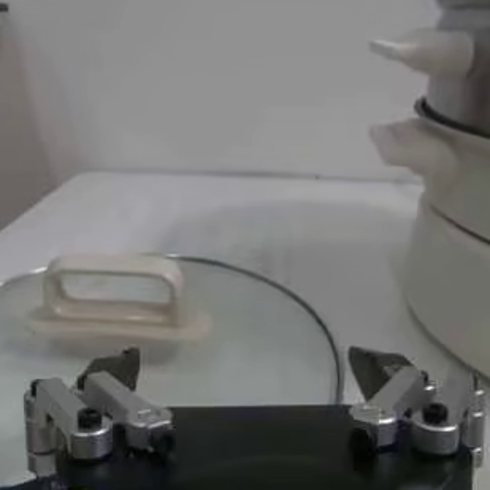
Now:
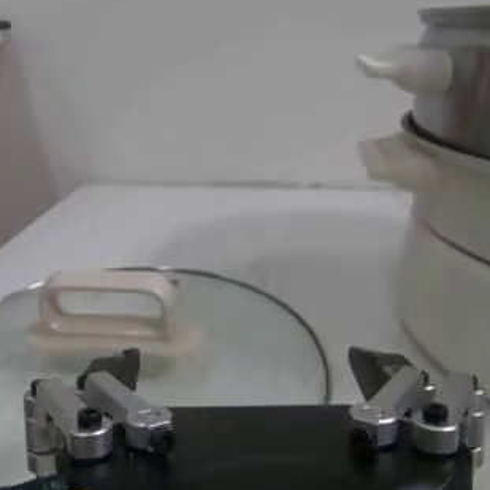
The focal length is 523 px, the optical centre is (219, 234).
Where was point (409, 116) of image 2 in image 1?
[423, 101]
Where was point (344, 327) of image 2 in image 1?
[354, 317]
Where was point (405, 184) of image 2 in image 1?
[420, 169]
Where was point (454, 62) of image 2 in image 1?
[475, 43]
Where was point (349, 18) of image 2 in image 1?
[355, 5]
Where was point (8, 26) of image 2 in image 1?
[6, 8]
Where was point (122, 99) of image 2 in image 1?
[123, 84]
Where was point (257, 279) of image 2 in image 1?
[262, 267]
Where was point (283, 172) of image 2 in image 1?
[284, 161]
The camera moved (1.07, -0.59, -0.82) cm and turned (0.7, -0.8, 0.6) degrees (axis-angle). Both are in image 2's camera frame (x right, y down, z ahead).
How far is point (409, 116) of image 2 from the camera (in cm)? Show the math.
In image 1: (423, 101)
Lens distortion: small
With the camera's turn undone = (423, 101) rotated by (-0.7, 0.8, -0.6) degrees = (429, 105)
Disparity in x = 429 - 409 = 20 px
Pixels from centre = 429 - 219 = 210 px
Depth = (focal length × move right - pixels from centre × move ahead) / disparity = (523 × 1.07 - 210 × (-0.82)) / 20 = (559.61 - (-172.2)) / 20 = 731.81 / 20 = 36.6 cm
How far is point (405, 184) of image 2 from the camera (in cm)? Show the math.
In image 1: (420, 169)
Lens distortion: small
With the camera's turn undone = (420, 169) rotated by (-0.7, 0.8, -0.6) degrees = (427, 173)
Disparity in x = 427 - 405 = 22 px
Pixels from centre = 427 - 219 = 208 px
Depth = (focal length × move right - pixels from centre × move ahead) / disparity = (523 × 1.07 - 208 × (-0.82)) / 22 = (559.61 - (-170.56)) / 22 = 730.17 / 22 = 33.2 cm
